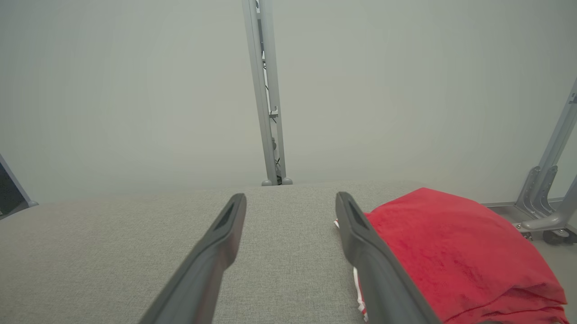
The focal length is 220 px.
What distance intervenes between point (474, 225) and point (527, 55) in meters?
0.762

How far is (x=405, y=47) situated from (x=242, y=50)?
0.485 metres

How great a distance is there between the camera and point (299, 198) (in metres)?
0.467

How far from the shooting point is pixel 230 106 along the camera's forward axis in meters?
0.731

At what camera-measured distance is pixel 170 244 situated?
14.54 inches

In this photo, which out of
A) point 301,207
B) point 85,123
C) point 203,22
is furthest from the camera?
point 85,123

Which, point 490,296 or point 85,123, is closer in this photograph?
point 490,296

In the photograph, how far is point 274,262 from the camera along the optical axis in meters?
0.310

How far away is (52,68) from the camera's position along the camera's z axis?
0.671 metres

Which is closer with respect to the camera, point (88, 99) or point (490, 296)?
point (490, 296)

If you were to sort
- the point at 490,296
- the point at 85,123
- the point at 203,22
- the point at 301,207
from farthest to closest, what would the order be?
the point at 85,123, the point at 203,22, the point at 301,207, the point at 490,296

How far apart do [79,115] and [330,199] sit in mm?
877

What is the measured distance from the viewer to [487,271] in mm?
227

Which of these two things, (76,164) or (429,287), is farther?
(76,164)

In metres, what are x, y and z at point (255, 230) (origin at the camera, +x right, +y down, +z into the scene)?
(-0.056, 0.088, 0.374)

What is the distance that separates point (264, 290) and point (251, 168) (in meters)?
0.584

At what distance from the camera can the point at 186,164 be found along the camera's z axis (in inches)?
31.93

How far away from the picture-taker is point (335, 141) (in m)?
0.779

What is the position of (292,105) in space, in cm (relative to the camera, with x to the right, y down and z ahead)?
(1.3, -23.7, 73.4)

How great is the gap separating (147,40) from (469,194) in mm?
1231

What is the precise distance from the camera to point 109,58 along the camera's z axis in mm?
667

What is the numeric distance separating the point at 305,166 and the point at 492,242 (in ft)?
1.999

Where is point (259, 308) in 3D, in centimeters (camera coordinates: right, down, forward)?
(-3.3, 15.0, 25.4)
